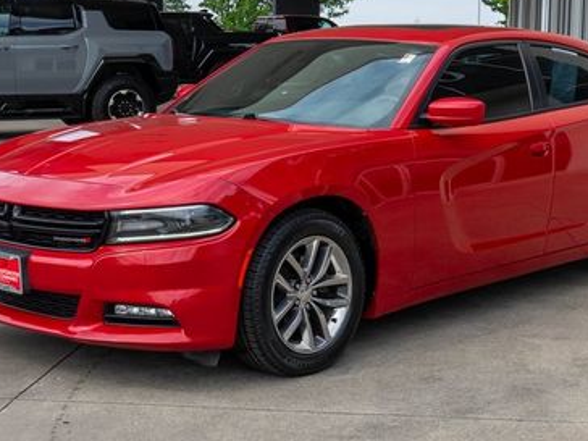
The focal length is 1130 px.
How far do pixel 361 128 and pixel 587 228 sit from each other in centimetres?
178

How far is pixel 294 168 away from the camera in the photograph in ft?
15.7

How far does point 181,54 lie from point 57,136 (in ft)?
50.3

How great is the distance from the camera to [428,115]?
540cm

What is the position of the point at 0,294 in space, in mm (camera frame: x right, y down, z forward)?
(-1276, 323, 4939)

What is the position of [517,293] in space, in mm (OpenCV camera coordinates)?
(1308, 424, 6586)

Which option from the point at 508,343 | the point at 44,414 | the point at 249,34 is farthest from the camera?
the point at 249,34

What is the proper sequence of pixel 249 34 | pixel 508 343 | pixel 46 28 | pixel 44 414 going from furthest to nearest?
pixel 249 34 → pixel 46 28 → pixel 508 343 → pixel 44 414

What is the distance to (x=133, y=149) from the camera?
5050mm

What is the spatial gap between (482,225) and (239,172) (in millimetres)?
1567

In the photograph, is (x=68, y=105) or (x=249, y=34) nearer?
(x=68, y=105)

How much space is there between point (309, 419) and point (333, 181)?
1068 millimetres

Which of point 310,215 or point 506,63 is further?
point 506,63

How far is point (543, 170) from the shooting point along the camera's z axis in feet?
19.7

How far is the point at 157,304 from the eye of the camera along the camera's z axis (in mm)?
4518

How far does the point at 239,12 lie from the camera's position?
254ft

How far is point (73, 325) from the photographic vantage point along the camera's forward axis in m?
4.65

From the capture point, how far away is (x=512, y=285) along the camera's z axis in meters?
6.80

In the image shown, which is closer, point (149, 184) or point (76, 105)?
point (149, 184)

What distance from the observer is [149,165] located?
4766 mm

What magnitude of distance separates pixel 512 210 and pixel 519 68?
2.89 feet

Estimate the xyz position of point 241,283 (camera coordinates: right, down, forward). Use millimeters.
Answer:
(-213, 256, 4601)

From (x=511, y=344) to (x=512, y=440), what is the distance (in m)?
1.32
